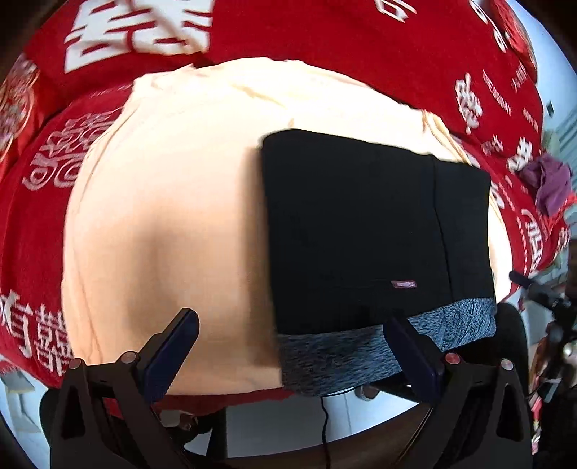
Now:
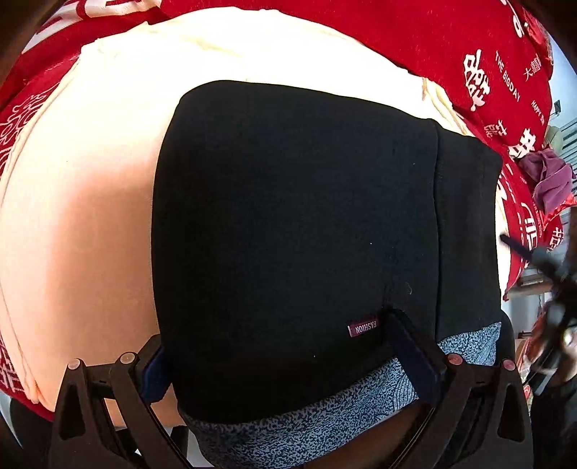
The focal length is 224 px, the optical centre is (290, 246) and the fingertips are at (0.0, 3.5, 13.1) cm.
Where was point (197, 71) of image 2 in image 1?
[251, 117]
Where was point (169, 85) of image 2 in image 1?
[229, 126]
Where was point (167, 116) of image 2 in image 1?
[238, 151]
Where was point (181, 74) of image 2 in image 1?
[237, 118]
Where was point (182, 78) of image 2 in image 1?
[239, 121]
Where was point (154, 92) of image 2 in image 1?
[221, 131]
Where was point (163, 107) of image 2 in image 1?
[230, 145]
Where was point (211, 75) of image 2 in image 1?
[264, 122]
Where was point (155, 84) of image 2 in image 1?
[219, 124]
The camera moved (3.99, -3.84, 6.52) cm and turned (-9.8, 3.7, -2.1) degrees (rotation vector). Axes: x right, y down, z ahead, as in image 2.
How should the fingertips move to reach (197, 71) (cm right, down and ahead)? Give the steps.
Same point in image 1: (251, 117)
Lens distortion: too large to triangulate
Depth by eye: about 16.7 cm
Right of the camera: about -9.9 cm
Down from the camera: about -18.5 cm
From the fingertips = (right, down, depth) - fingertips = (-9.9, -18.5, 16.7) - (0.0, 3.5, 13.1) = (-9.9, -22.0, 3.6) cm
Between the fingers? no
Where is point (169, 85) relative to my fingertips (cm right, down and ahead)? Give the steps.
Same point in image 1: (229, 126)
Lens distortion: too large to triangulate
Depth by eye: about 15.3 cm
Right of the camera: about -12.0 cm
Down from the camera: about -16.0 cm
From the fingertips = (right, down, depth) - fingertips = (-12.0, -16.0, 15.3) - (0.0, 3.5, 13.1) = (-12.0, -19.5, 2.2) cm
Between the fingers? no
